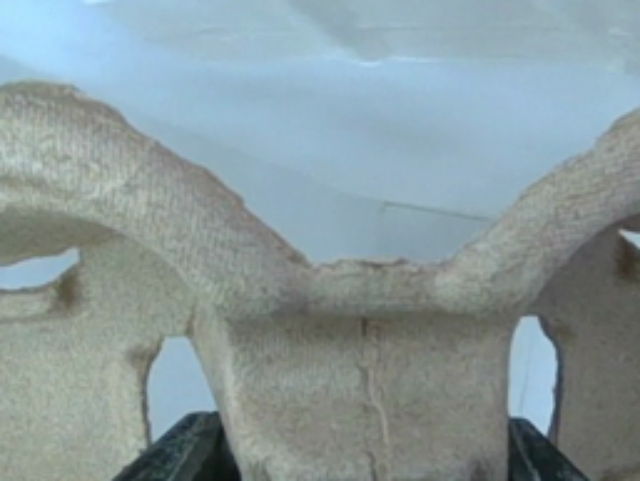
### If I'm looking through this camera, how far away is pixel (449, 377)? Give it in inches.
4.3in

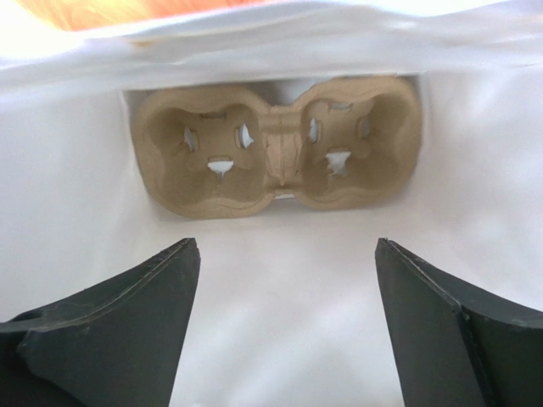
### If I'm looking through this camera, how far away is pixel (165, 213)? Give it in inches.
13.2in

